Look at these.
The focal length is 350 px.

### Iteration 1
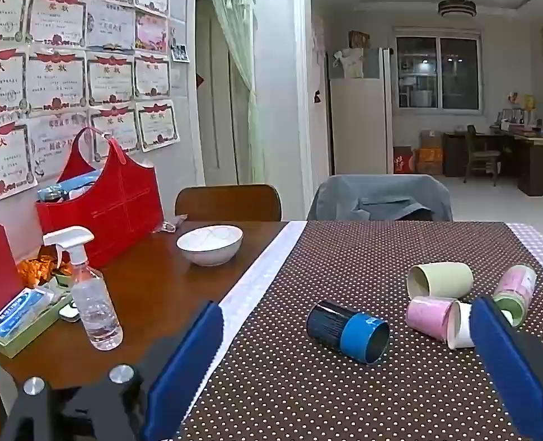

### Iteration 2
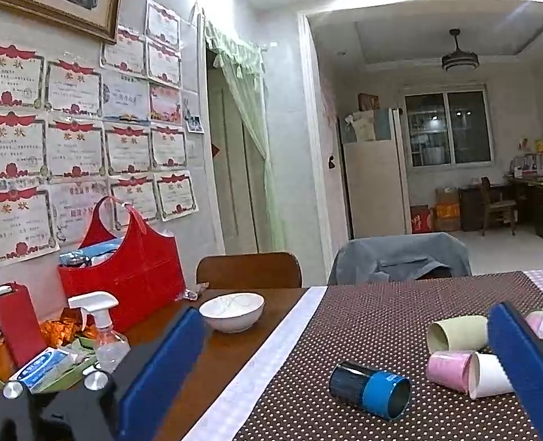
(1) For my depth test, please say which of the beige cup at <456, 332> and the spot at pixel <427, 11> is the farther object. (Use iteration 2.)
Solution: spot at pixel <427, 11>
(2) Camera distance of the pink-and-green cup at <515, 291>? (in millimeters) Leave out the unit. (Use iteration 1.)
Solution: 430
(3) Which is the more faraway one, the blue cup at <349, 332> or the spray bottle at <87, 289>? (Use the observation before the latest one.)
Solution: spray bottle
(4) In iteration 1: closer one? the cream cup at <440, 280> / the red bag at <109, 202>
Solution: cream cup
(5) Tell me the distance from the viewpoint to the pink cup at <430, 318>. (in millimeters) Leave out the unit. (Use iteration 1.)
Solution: 452
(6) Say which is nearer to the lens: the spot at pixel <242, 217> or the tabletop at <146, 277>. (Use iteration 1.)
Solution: tabletop at <146, 277>
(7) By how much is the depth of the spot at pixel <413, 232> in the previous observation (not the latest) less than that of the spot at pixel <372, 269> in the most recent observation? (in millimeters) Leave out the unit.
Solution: 330
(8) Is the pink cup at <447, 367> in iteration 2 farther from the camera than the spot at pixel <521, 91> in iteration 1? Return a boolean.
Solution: false
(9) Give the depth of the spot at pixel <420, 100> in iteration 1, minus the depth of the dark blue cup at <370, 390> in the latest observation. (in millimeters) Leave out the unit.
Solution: 4177
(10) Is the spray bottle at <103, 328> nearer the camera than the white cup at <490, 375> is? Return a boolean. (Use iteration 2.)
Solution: false
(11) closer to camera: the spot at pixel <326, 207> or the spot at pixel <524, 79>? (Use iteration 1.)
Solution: spot at pixel <326, 207>
